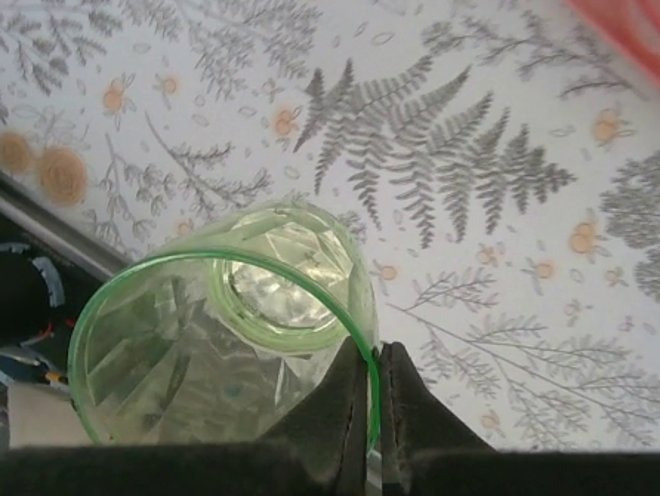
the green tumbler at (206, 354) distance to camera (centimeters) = 18.4
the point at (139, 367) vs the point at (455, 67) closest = point at (139, 367)
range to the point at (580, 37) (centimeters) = 29.3
